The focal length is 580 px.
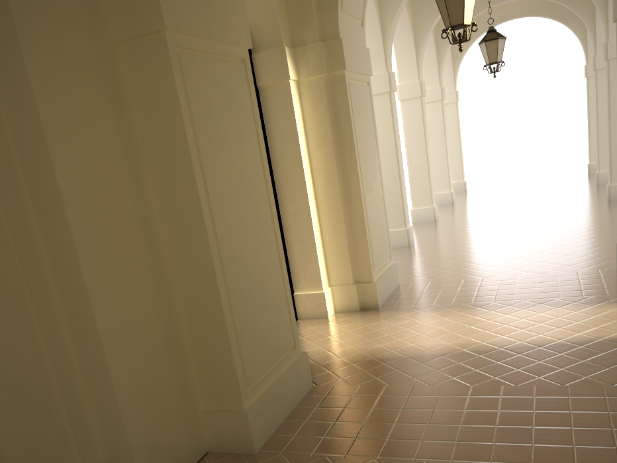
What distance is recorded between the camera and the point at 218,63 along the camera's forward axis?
5350mm

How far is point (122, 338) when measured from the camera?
436 centimetres

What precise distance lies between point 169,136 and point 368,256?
16.1 ft

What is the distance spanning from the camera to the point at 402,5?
535 inches

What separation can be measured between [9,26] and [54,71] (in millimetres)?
362

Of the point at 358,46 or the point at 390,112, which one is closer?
the point at 358,46

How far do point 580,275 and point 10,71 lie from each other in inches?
327

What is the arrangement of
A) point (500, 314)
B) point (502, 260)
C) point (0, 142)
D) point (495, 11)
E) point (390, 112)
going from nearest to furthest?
point (0, 142)
point (500, 314)
point (502, 260)
point (390, 112)
point (495, 11)

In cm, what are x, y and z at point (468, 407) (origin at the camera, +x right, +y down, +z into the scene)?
(151, 164, 528)

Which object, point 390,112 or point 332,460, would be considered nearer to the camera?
point 332,460

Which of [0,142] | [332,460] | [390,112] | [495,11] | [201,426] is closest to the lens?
[0,142]

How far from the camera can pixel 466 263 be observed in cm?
1128

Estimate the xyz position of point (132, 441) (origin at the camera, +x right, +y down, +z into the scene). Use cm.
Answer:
(-137, 161, 429)

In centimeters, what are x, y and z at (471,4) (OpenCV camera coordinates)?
(171, -236, 655)

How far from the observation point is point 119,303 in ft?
14.4

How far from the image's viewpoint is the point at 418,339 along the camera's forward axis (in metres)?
7.39

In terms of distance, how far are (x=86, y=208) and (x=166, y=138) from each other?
93 cm

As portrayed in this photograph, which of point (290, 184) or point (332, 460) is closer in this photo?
point (332, 460)

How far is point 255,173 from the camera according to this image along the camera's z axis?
18.9 ft

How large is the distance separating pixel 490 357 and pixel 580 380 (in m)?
1.11

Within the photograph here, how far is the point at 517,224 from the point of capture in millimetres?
14678

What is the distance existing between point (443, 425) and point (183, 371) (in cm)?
237

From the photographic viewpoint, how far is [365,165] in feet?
30.6
